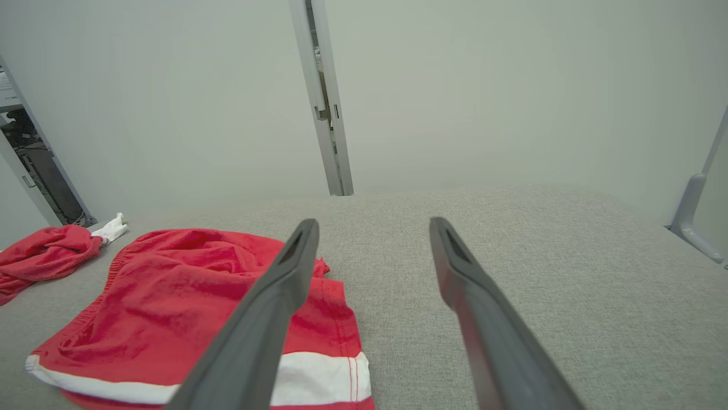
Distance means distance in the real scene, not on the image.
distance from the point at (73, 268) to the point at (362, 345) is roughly 47.0 cm
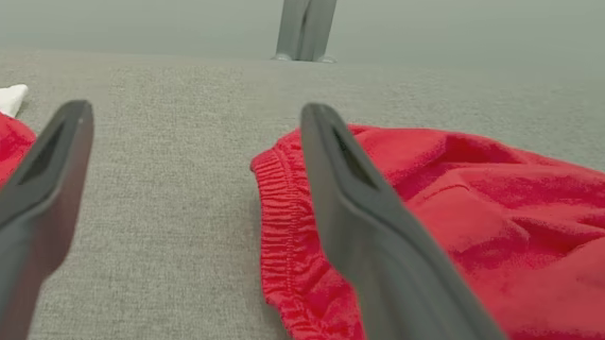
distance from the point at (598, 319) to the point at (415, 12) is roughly 62.6 cm
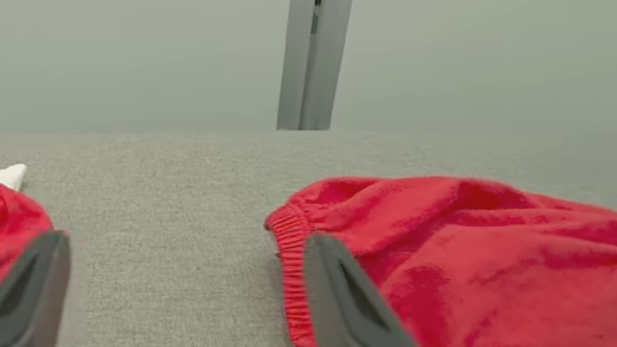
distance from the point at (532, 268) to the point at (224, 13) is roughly 57.2 cm
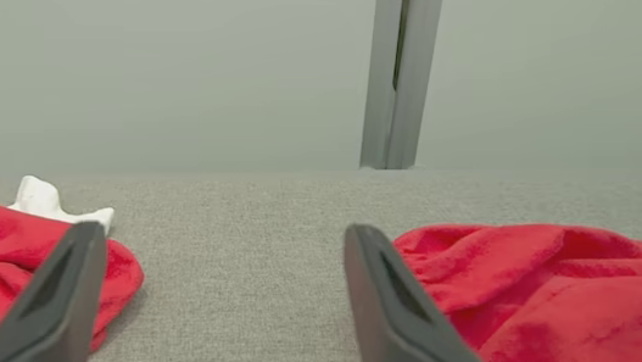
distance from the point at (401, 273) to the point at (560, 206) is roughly 40.1 cm
